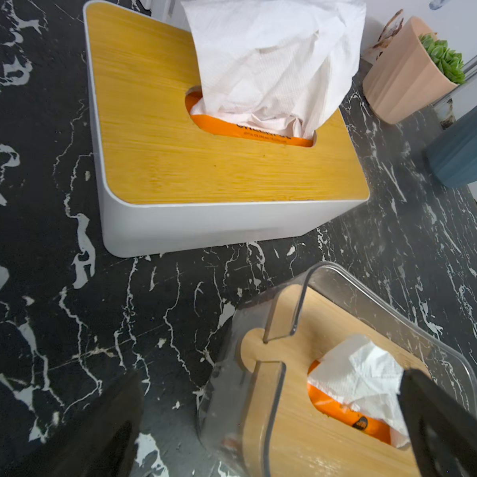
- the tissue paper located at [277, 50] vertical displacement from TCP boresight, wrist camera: Up 4.2 inches
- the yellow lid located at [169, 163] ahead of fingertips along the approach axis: 3.3 inches
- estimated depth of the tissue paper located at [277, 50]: 6.3 inches
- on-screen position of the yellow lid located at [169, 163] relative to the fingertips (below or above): Above
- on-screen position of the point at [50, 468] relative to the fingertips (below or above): Below
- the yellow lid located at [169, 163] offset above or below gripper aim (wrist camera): Up 2.1 inches
